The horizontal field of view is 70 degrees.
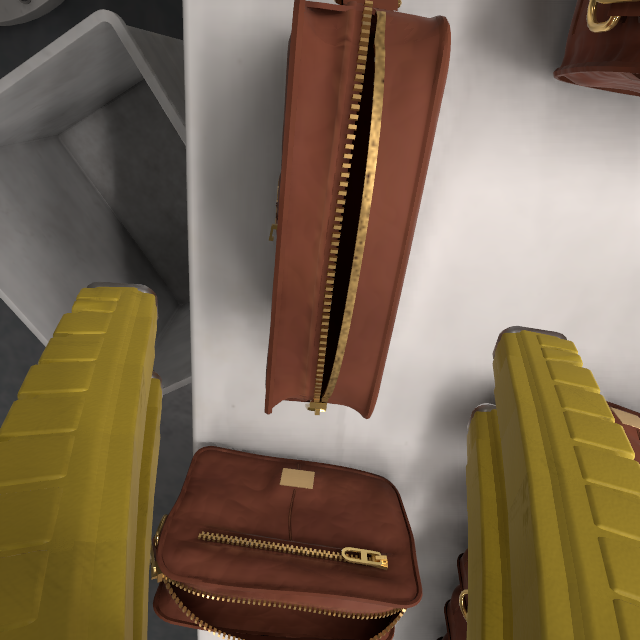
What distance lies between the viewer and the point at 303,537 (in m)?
0.348

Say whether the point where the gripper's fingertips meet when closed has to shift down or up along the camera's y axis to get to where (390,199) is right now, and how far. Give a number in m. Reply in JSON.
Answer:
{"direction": "up", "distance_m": 0.063}

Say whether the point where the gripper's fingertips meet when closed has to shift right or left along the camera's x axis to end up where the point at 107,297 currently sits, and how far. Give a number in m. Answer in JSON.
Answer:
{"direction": "left", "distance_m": 0.058}

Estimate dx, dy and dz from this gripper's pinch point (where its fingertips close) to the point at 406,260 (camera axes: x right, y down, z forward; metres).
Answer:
(0.036, -0.041, 0.050)

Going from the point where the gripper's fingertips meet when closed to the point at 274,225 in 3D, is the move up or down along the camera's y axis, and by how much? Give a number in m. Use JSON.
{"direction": "up", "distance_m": 0.060}

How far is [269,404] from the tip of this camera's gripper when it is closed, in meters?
0.090

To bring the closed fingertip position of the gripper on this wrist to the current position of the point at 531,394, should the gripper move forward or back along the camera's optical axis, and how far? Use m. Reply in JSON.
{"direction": "back", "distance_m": 0.037}

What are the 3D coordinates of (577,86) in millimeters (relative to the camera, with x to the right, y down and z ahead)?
(150, -136, 268)

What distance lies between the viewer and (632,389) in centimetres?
36.7

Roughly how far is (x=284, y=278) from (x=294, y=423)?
22.1cm

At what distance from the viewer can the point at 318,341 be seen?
213 millimetres

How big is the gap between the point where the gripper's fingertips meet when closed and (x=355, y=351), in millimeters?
71

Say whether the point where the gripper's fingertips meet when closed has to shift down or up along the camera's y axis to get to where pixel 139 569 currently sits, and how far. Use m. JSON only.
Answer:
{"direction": "down", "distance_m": 0.034}

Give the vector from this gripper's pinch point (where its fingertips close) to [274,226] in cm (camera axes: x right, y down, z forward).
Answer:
(-2.3, -6.0, 7.2)

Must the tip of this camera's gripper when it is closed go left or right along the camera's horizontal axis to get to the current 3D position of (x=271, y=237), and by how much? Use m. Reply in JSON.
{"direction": "left", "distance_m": 0.024}

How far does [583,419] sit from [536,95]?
0.791 feet

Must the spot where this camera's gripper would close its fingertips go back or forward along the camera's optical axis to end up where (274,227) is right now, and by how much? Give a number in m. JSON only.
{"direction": "forward", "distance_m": 0.072}

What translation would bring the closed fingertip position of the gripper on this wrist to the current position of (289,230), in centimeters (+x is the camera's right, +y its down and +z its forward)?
(-1.4, -5.2, 4.3)

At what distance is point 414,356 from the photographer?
1.174 ft
